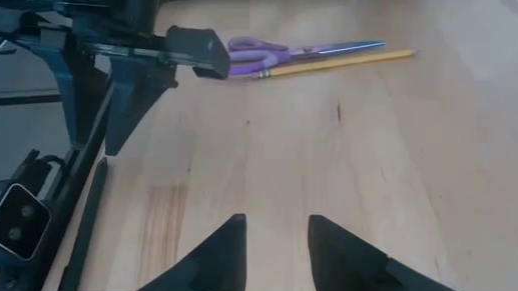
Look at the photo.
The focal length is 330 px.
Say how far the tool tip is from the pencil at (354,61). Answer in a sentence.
Measured from the fingertips, the pencil at (354,61) is 30.5 centimeters away.
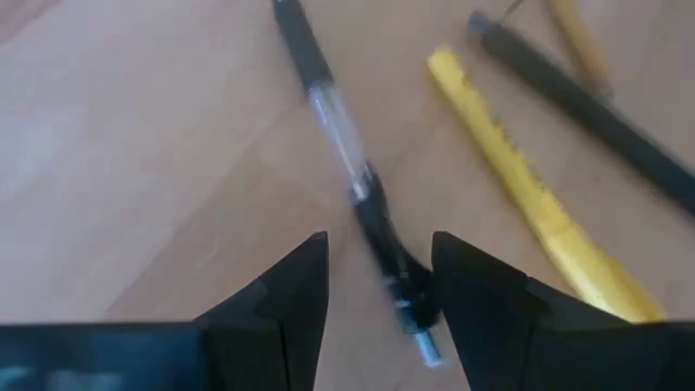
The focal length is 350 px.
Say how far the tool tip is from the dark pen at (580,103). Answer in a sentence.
Measured from the fingertips, the dark pen at (580,103) is 8.8 centimeters away.
